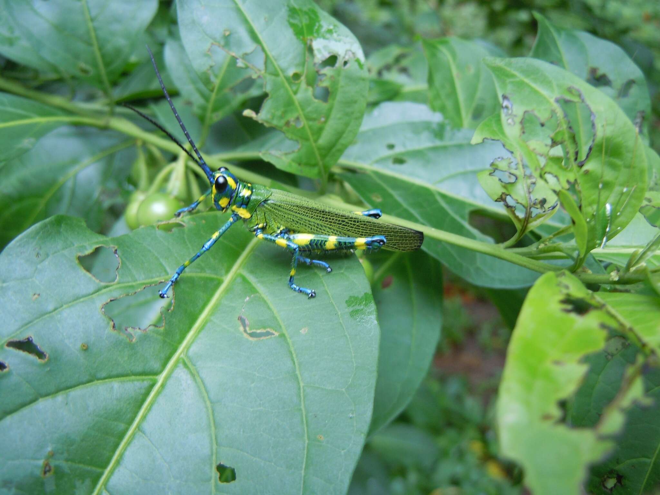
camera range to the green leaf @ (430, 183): 11.4cm
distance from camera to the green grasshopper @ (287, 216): 10.9cm
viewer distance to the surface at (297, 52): 10.2cm
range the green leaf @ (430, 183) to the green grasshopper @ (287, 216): 2.9cm
